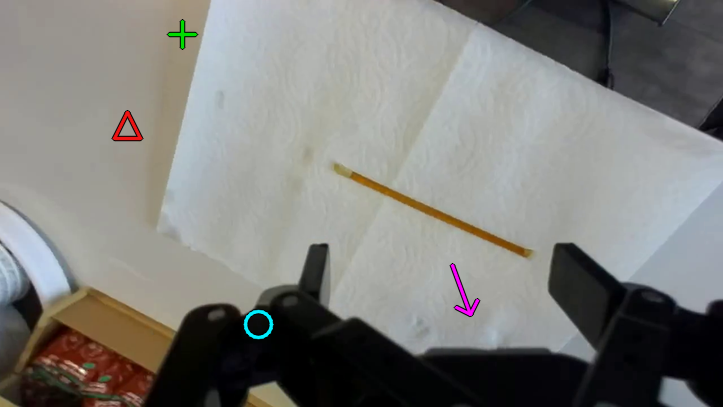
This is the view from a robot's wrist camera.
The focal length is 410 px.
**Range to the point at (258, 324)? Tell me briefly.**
Its depth is about 11.3 centimeters.

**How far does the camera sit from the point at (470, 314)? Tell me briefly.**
33.9 centimeters.

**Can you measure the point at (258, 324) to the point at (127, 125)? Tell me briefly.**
Straight line: 33.6 centimeters.

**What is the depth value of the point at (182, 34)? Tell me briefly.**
33.0 centimeters.

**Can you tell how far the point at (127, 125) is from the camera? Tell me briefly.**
About 37.3 centimeters.

